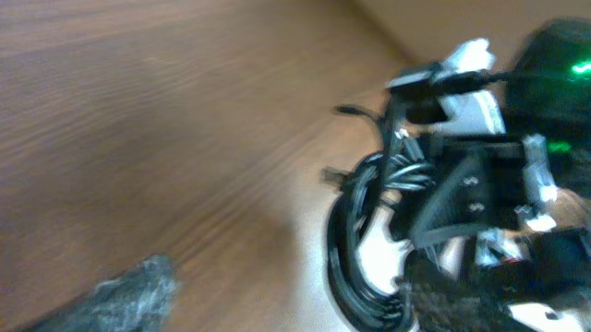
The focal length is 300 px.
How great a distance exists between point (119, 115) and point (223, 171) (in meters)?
0.124

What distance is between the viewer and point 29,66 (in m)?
0.293

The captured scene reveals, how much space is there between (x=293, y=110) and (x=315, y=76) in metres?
0.116

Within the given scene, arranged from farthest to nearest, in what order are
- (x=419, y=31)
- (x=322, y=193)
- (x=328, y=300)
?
(x=419, y=31)
(x=322, y=193)
(x=328, y=300)

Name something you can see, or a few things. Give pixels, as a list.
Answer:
- cables (364,230)

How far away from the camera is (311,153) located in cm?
44.0

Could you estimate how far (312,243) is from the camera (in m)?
0.364

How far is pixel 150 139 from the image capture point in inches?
12.63

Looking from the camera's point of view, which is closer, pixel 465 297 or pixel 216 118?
pixel 465 297

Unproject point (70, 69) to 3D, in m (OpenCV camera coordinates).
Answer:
(-0.238, -0.102, 0.313)

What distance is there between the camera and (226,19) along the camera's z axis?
1.610ft

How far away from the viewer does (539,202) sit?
200mm

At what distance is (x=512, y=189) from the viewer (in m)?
0.209

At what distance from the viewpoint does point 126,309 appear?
7.0 centimetres

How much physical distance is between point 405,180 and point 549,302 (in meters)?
0.336

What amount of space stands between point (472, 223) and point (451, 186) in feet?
0.111

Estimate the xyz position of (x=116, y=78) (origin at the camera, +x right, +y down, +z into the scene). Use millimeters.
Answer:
(-203, -99, 336)

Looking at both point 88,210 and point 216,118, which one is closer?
point 88,210
